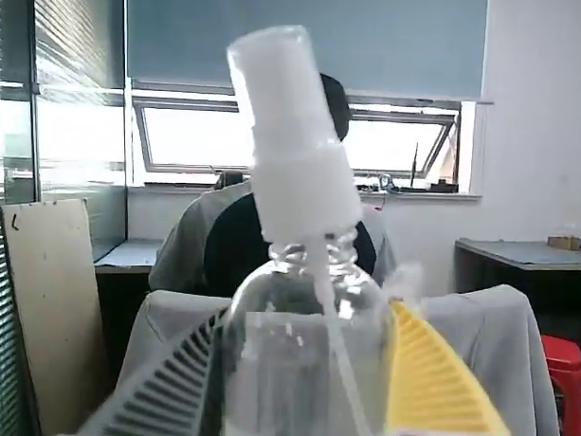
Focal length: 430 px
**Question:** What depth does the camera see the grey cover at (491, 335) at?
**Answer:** 0.503 m or so.

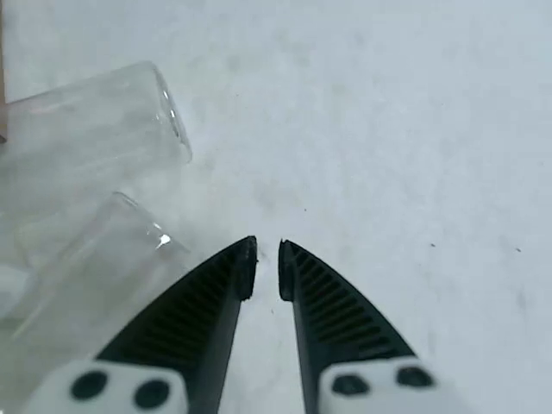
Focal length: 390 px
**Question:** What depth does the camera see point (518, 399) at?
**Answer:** 0.178 m or so.

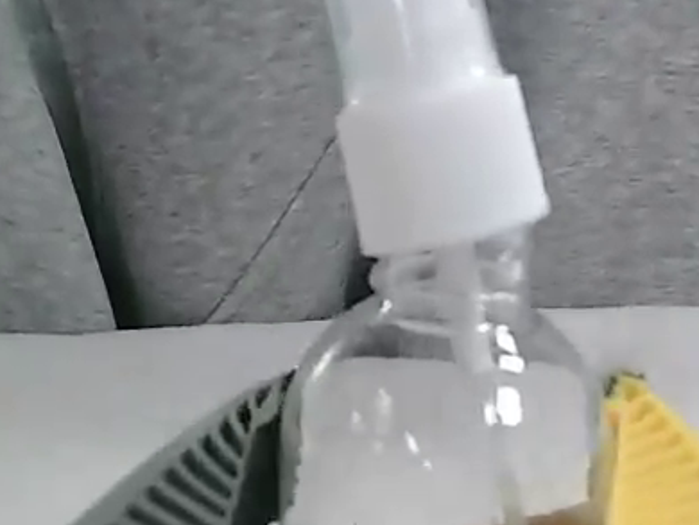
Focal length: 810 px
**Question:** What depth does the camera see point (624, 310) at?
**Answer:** 0.306 m or so.

